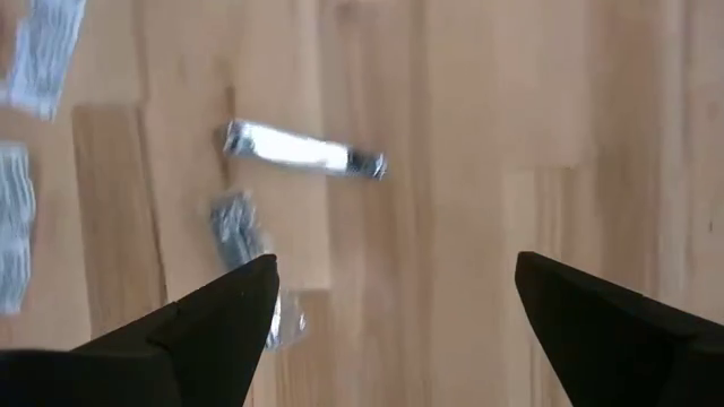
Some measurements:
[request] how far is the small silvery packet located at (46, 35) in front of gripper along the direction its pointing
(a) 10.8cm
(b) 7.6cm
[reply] a
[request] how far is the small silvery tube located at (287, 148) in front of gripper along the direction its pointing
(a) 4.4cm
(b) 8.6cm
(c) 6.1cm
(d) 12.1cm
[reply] b
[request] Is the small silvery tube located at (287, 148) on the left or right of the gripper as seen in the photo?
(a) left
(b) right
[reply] a
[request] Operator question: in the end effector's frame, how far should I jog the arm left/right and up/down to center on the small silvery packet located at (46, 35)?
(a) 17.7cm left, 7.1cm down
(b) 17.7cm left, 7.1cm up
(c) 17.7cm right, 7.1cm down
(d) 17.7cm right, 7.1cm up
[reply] b
